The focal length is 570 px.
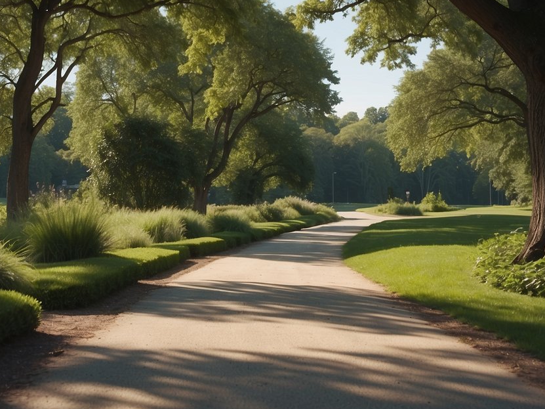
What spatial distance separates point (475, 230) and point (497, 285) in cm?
1673

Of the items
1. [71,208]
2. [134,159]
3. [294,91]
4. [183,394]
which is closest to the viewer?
[183,394]

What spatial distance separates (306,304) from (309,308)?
0.40 m

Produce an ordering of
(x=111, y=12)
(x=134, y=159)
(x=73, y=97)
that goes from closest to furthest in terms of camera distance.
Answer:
(x=111, y=12) < (x=134, y=159) < (x=73, y=97)

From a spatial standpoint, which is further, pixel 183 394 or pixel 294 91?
pixel 294 91

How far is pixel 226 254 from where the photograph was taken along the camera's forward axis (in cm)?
1965

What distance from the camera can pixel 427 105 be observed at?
29.9 metres

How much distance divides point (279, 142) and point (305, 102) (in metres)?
13.5

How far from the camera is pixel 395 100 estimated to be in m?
32.1

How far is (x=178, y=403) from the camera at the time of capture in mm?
4016

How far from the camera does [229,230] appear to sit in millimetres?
26374

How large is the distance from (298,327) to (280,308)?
4.64 feet

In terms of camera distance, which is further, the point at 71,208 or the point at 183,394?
the point at 71,208

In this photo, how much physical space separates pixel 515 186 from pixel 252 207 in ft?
128

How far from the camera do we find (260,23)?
19354mm

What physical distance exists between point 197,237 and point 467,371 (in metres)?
16.7

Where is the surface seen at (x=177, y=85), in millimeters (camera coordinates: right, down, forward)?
(-5775, -7204, 34567)

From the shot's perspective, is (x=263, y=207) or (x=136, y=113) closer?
(x=136, y=113)

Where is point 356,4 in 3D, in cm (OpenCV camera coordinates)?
(237, -565, 1616)

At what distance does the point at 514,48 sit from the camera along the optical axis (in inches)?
385

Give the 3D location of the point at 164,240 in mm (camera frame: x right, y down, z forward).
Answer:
(-3625, 1213, 19246)

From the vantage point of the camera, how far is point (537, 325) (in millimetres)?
6811

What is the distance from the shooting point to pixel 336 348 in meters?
5.84
